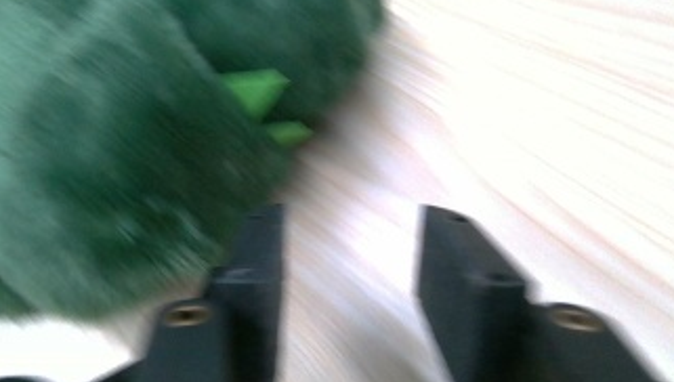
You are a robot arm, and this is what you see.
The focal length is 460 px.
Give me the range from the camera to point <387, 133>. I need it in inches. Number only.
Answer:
6.6
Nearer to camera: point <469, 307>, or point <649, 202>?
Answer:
point <469, 307>
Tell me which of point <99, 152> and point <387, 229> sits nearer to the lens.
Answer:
point <99, 152>
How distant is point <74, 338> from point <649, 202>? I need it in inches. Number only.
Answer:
7.2
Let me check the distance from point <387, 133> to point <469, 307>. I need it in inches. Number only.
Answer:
4.0
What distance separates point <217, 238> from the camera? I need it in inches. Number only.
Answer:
5.0
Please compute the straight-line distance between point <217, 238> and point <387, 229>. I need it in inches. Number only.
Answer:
2.1
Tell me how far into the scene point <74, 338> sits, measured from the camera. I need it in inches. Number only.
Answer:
5.2
